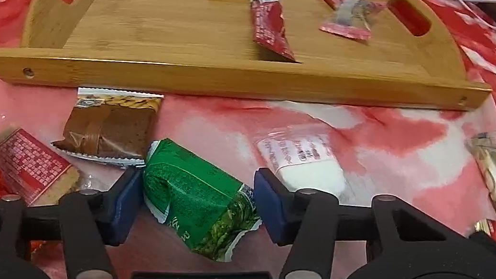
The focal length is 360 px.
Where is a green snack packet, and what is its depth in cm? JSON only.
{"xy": [193, 197], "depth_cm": 13.1}
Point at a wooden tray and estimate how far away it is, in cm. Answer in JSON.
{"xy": [148, 24], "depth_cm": 28.5}
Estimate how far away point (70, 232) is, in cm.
7.7
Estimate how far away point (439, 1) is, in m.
0.517
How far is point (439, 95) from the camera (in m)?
0.224
